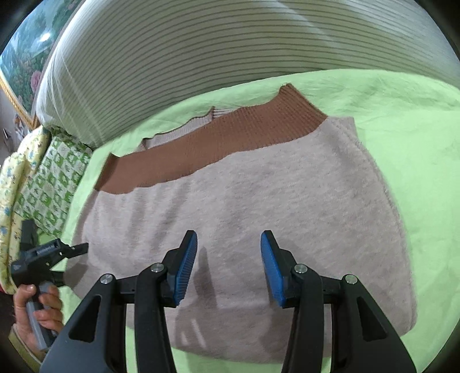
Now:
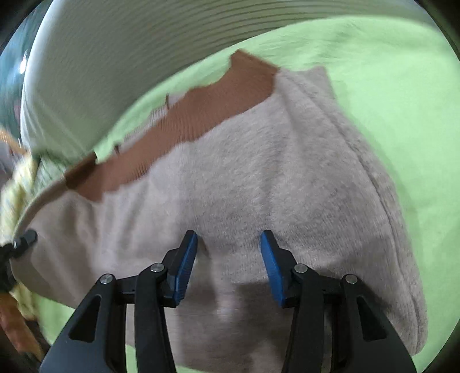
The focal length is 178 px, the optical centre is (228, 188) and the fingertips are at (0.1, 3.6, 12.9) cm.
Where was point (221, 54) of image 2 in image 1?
[268, 82]
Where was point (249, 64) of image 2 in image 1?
[296, 99]
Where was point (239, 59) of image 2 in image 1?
[288, 92]
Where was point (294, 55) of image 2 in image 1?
[330, 99]
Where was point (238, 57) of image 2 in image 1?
[287, 90]
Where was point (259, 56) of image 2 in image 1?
[302, 93]
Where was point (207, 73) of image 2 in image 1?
[253, 96]
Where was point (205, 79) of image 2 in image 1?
[251, 101]
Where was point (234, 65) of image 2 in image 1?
[282, 96]
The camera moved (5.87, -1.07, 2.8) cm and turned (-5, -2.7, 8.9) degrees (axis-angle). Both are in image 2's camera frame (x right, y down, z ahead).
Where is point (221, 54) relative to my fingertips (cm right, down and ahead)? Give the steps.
Match in image 1: (268, 82)
Lens distortion: too large to triangulate
Depth ≈ 20.9 cm
Right of the camera ≈ -1.1 cm
Down from the camera ≈ -20.2 cm
Offset = (right, down, depth) − fingertips = (-1.1, -20.2, 20.9) − (0.1, 3.6, 12.9) = (-1.2, -23.8, 8.0) cm
Between the fingers? no
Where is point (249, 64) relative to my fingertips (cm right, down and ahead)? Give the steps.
Match in image 1: (296, 99)
Lens distortion: too large to triangulate
Depth ≈ 17.6 cm
Right of the camera ≈ 2.5 cm
Down from the camera ≈ -15.1 cm
Offset = (right, down, depth) − fingertips = (2.5, -15.1, 17.6) − (0.1, 3.6, 12.9) = (2.4, -18.7, 4.7) cm
Between the fingers? no
